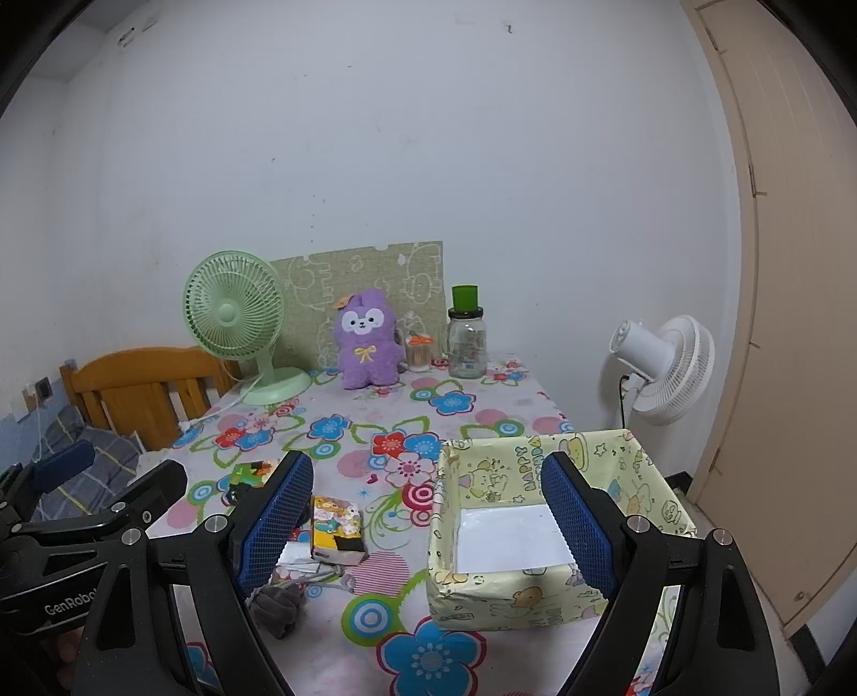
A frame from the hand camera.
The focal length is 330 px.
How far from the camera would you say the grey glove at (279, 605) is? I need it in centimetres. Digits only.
20.0
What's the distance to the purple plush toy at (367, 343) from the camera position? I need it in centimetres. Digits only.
66.8
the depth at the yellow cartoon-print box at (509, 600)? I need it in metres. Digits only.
0.163
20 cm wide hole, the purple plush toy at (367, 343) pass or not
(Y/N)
Y
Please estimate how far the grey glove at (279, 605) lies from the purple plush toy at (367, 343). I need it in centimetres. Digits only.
52.9
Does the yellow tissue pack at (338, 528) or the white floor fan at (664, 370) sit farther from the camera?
white floor fan
